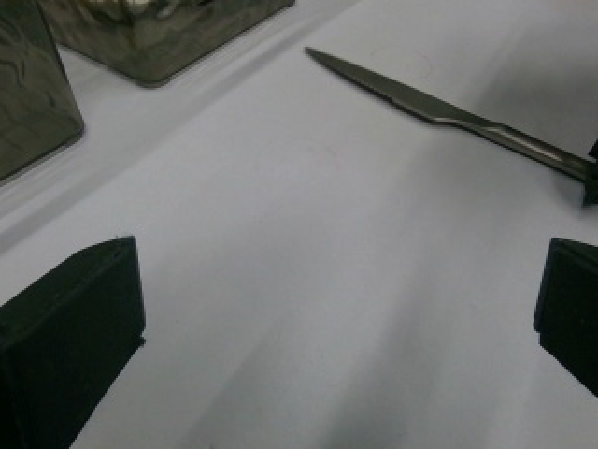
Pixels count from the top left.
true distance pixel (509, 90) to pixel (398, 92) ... 7.6 centimetres
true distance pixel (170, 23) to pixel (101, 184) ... 9.4 centimetres
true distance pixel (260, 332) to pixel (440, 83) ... 19.4 centimetres
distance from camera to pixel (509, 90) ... 25.2 centimetres
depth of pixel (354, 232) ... 17.2 centimetres
